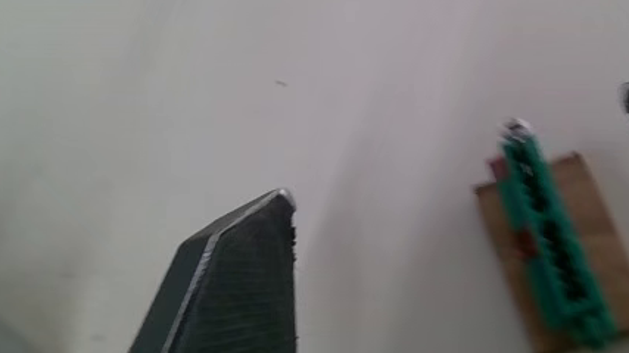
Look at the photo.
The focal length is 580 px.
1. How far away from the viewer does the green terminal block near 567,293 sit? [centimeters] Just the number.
10.5
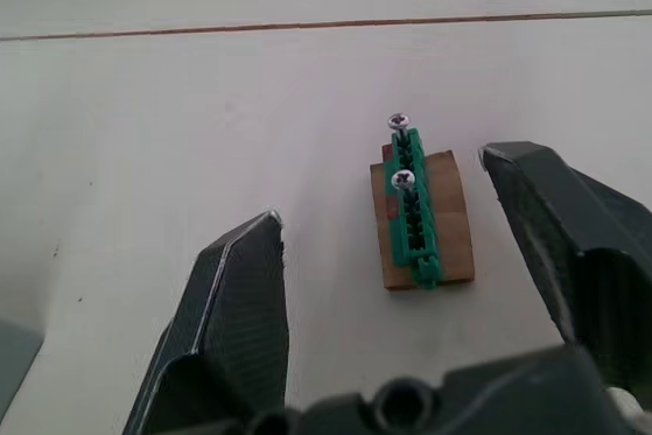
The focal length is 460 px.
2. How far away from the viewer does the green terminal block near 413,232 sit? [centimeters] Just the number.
10.9
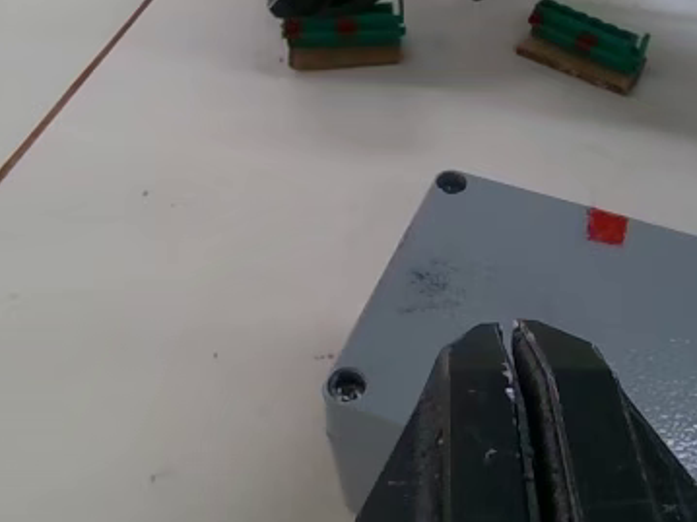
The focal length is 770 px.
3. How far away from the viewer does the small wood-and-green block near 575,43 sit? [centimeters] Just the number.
29.8
